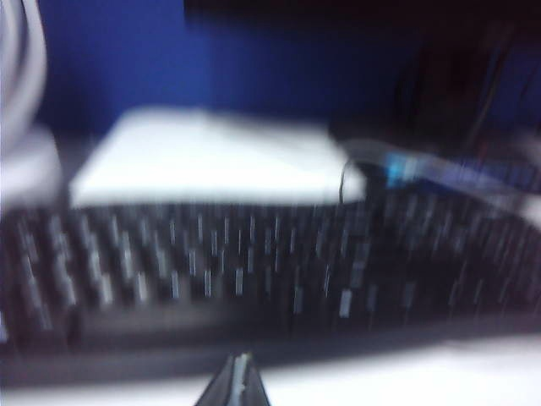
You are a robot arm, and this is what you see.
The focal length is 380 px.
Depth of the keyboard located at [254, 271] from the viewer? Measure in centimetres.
24.7cm
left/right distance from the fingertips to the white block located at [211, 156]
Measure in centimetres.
6.8cm left
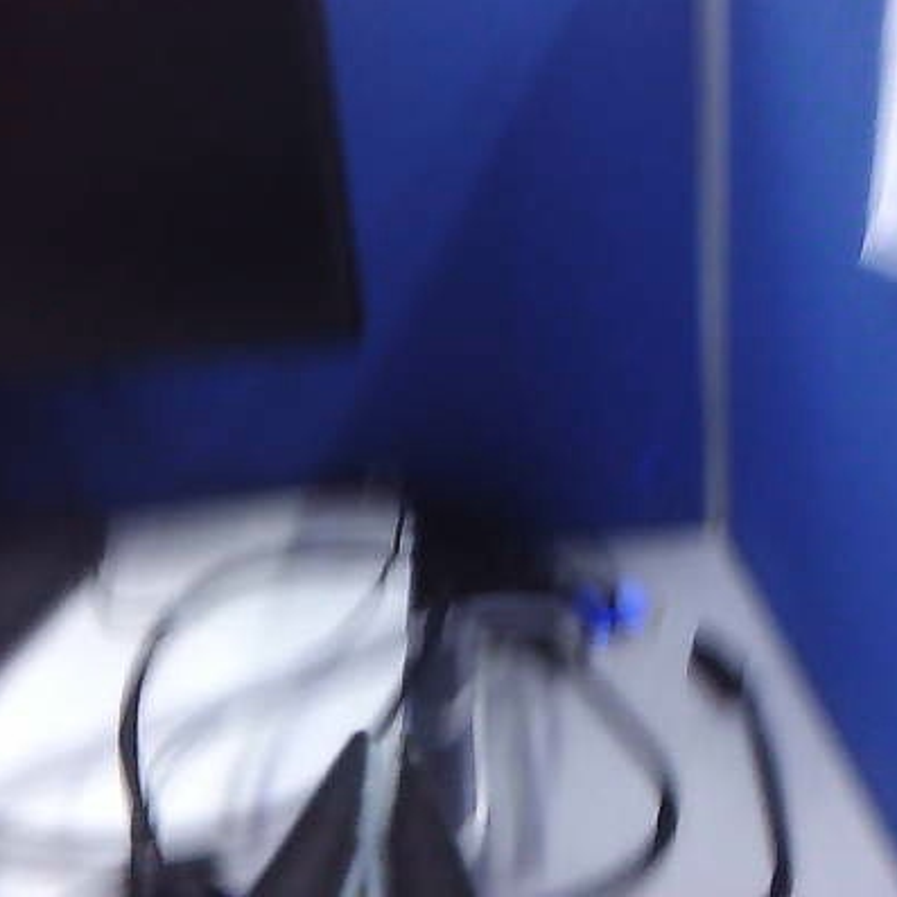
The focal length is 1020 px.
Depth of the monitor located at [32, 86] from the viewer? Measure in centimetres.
45.3cm
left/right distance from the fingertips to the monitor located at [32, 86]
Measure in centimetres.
19.3cm left
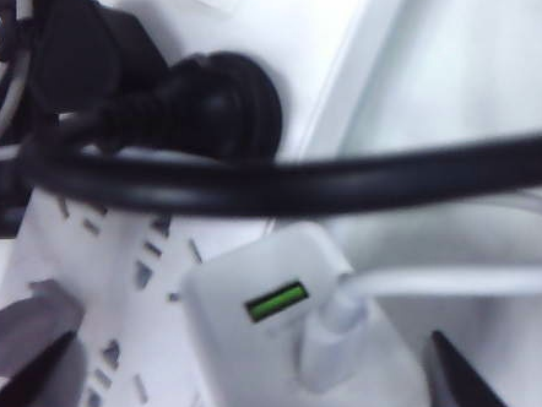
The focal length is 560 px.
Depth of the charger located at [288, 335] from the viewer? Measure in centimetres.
9.6cm
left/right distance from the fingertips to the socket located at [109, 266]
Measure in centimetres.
5.0cm left
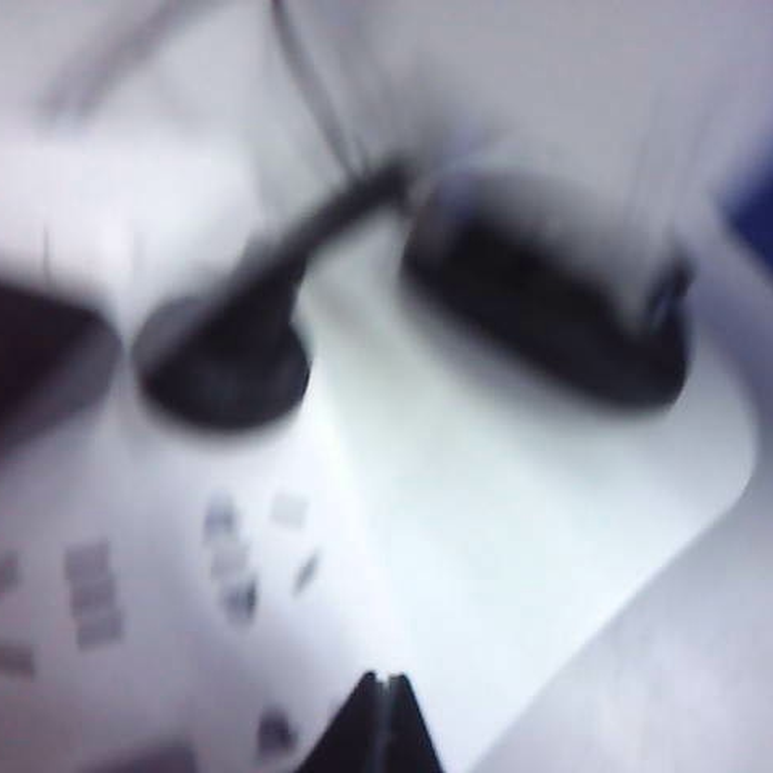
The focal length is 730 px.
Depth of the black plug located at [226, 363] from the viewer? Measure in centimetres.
15.4cm
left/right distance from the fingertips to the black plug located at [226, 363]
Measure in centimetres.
4.0cm left
